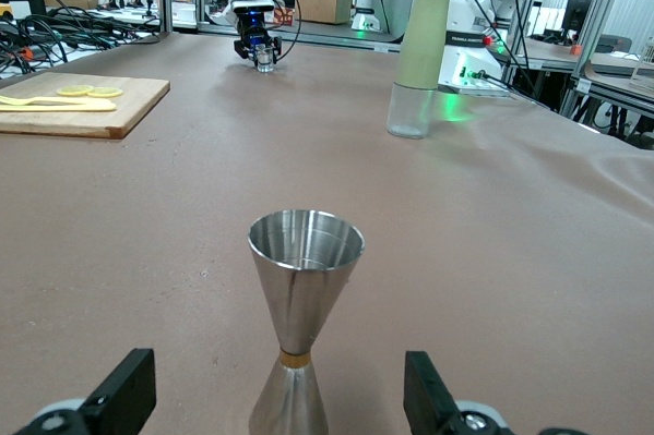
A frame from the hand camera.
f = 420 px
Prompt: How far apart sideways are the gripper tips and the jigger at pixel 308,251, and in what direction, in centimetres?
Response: Right by 1.0 centimetres

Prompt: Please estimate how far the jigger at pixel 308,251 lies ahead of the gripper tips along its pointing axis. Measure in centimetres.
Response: 2.8 centimetres

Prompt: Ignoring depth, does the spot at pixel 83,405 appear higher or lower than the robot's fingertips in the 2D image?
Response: Lower

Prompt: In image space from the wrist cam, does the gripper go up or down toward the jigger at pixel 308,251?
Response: Up

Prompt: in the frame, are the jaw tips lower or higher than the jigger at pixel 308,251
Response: Lower

